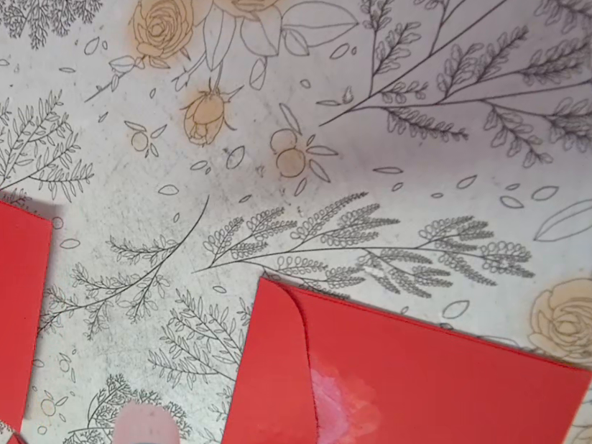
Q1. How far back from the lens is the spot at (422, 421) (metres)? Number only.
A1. 0.192

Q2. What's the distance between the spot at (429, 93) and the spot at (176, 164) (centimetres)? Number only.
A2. 9.2

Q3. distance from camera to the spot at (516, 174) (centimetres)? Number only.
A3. 18.6

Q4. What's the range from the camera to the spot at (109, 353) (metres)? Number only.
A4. 0.209

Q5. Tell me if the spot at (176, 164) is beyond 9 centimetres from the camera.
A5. Yep

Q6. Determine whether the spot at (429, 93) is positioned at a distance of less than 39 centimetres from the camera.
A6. Yep

